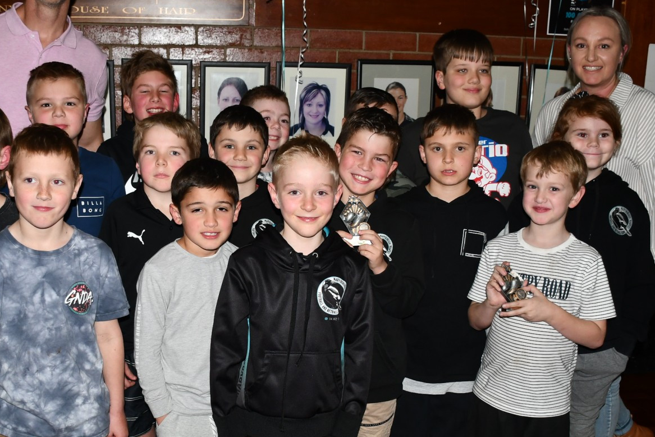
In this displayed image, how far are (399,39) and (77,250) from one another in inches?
111

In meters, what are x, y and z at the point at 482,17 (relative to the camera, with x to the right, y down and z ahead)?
(0.92, -1.19, 4.50)

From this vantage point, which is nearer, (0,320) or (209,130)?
(0,320)

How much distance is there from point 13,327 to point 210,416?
66cm

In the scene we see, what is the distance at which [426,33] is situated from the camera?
14.6 feet

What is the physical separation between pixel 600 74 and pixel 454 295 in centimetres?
121

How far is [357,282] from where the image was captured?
7.28 ft

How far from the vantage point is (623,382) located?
4.77 m

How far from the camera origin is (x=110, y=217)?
2536mm

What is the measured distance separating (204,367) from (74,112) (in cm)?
114

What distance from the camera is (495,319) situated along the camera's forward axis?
8.46 feet

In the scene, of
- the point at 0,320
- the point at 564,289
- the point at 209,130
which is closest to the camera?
the point at 0,320

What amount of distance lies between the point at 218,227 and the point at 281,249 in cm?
22

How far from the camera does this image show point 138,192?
2.57m

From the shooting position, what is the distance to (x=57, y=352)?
2.09 metres

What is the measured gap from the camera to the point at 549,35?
4.61 metres

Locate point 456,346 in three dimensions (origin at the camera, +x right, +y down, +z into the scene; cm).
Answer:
(47, 47, 267)

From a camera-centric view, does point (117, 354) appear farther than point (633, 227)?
No

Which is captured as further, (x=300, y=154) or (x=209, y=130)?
(x=209, y=130)

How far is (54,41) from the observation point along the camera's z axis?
3.22 m

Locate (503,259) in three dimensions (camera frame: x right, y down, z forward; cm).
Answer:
(61, 15, 256)

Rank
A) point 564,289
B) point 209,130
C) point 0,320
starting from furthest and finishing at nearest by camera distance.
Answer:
point 209,130 > point 564,289 > point 0,320

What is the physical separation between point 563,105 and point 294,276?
1.51m
